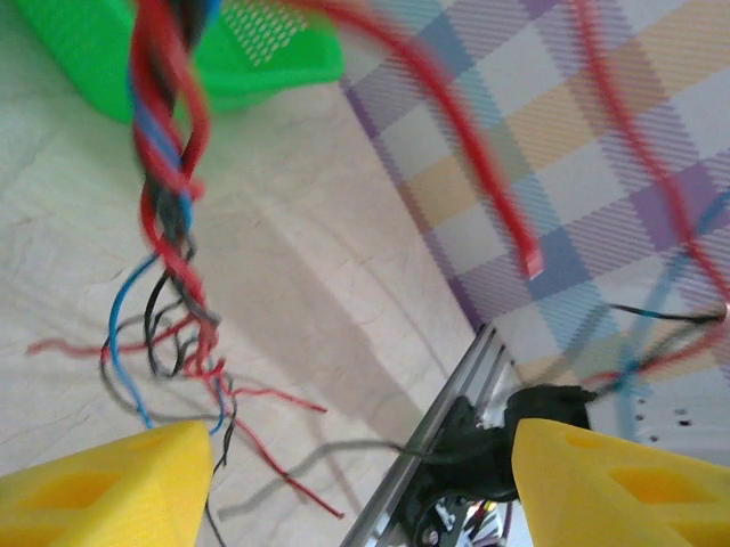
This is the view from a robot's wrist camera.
closer to camera: the surface at (38, 228) or the surface at (274, 18)?
(A) the surface at (274, 18) (B) the surface at (38, 228)
Answer: (B) the surface at (38, 228)
How far back from the surface at (671, 450) is the surface at (373, 298) along the optical axis?
(A) 24.3 centimetres (B) 15.6 centimetres
Answer: (B) 15.6 centimetres
Work out how far the surface at (314, 484) is from the camera's viewpoint.
(A) 32.2 centimetres (B) 59.2 centimetres (C) 17.5 centimetres
Answer: (A) 32.2 centimetres
Compute the depth of the surface at (548, 228) in camera coordinates.
(A) 107.3 centimetres (B) 39.2 centimetres (C) 64.9 centimetres (D) 23.7 centimetres
Answer: (C) 64.9 centimetres
How far into the scene is the surface at (568, 439), counting from the camera?
(A) 5.1 centimetres (B) 8.0 centimetres
Answer: (B) 8.0 centimetres
What is the direct line distance between the surface at (671, 450) and the surface at (38, 228)?
(A) 155.2 centimetres (B) 83.5 centimetres (C) 44.9 centimetres
Answer: (C) 44.9 centimetres
